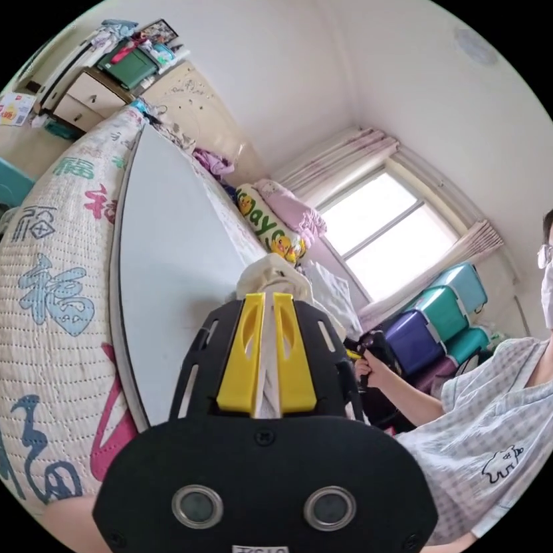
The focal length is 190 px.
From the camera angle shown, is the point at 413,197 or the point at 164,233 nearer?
the point at 164,233

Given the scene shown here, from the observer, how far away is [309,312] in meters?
0.102

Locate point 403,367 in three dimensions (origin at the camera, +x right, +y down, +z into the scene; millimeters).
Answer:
(789, 540, 900)

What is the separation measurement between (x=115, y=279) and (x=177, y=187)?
0.470 m

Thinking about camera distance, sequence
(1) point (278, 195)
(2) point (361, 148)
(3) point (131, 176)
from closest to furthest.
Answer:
(3) point (131, 176) → (1) point (278, 195) → (2) point (361, 148)

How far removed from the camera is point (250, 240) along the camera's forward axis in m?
1.031

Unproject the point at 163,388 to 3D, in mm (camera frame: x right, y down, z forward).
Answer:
(-92, 89, 116)

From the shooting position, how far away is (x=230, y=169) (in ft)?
5.129

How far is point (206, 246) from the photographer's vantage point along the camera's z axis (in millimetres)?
400

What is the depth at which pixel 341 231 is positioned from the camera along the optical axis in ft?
6.545

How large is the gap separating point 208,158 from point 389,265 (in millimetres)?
1986

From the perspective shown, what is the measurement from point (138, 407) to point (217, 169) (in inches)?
69.63

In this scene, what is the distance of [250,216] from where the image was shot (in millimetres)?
1458

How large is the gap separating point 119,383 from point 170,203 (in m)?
0.386

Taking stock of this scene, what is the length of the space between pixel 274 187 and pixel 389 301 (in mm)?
1325

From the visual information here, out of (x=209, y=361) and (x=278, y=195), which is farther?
(x=278, y=195)

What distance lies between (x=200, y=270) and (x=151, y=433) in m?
0.294

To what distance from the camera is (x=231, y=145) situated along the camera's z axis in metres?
1.580

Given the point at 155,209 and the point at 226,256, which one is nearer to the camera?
the point at 155,209

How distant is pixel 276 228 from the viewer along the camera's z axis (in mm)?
1365

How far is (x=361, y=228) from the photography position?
1928mm

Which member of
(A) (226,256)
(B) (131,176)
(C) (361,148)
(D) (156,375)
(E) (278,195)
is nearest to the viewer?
(D) (156,375)

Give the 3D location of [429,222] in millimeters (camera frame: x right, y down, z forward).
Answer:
(1770, -650, 1694)
